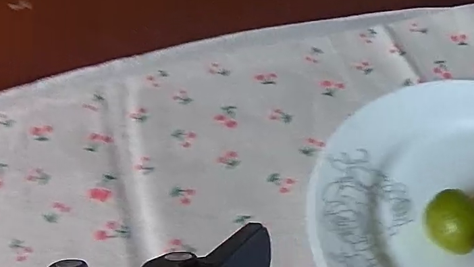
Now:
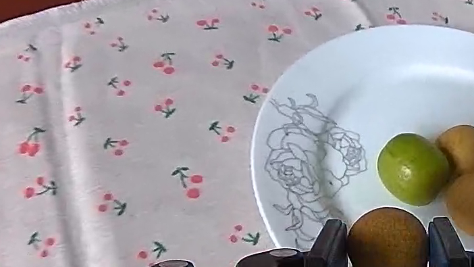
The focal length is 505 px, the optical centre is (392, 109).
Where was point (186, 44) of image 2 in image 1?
[244, 98]
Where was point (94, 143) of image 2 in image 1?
[162, 192]
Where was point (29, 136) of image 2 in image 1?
[99, 183]
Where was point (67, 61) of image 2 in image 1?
[132, 112]
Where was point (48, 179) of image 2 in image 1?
[119, 224]
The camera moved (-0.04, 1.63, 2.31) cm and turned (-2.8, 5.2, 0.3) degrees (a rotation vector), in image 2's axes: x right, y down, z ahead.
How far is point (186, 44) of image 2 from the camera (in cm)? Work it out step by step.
Match in image 1: (244, 98)
Lens distortion: too large to triangulate
Depth by eye ≈ 27.3 cm
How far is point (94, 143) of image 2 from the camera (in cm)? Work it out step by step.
Match in image 1: (162, 192)
Lens distortion: too large to triangulate
Depth by eye ≈ 21.5 cm
